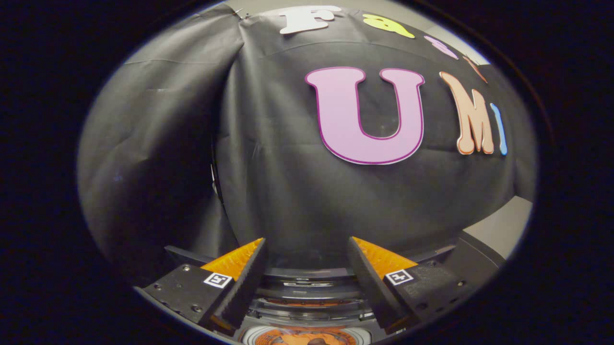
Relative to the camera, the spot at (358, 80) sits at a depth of 11.9 in.
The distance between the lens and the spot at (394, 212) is 14.4 in.
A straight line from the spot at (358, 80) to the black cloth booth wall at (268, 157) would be 12.5 in long.
